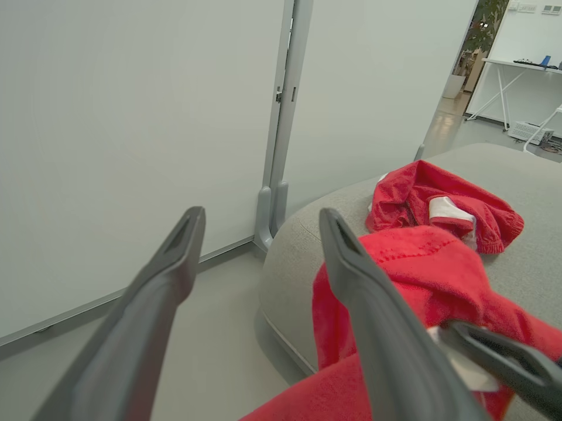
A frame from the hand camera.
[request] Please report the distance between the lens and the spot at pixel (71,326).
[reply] Around 573 mm.
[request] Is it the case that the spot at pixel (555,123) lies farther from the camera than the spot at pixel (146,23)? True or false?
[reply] True.
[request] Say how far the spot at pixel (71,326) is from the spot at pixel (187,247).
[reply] Around 689 mm.
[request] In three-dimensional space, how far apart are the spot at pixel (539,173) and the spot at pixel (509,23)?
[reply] Around 3260 mm.
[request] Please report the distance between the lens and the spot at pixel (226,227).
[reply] Around 740 mm.
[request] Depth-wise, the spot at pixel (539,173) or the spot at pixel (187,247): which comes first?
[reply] The spot at pixel (187,247).
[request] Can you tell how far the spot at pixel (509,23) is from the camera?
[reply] Around 2940 mm.
